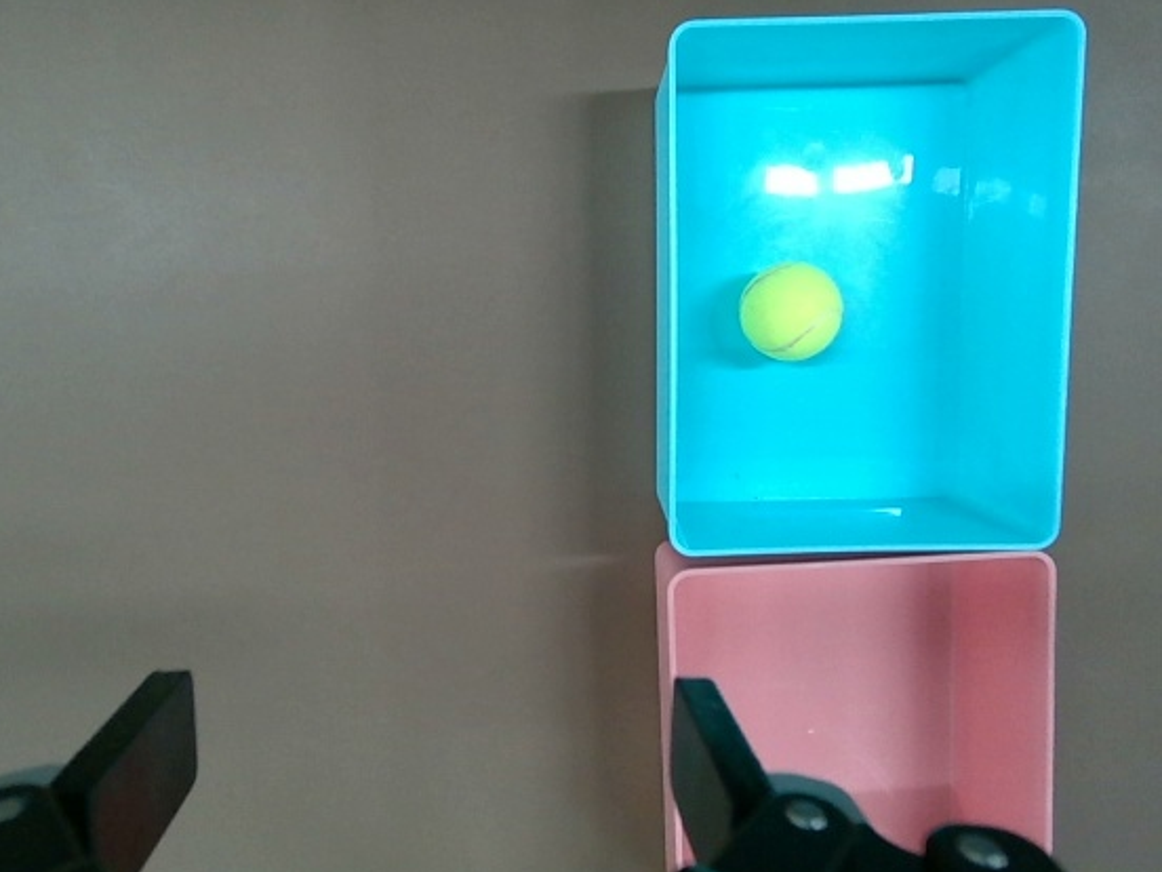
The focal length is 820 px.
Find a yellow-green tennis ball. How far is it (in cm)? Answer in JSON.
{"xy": [790, 302], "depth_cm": 51.8}
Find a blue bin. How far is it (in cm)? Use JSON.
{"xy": [893, 152], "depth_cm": 57.3}
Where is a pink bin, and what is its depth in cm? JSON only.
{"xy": [889, 679], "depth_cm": 60.9}
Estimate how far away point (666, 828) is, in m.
0.615
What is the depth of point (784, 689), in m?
0.611
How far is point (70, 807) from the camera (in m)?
0.113
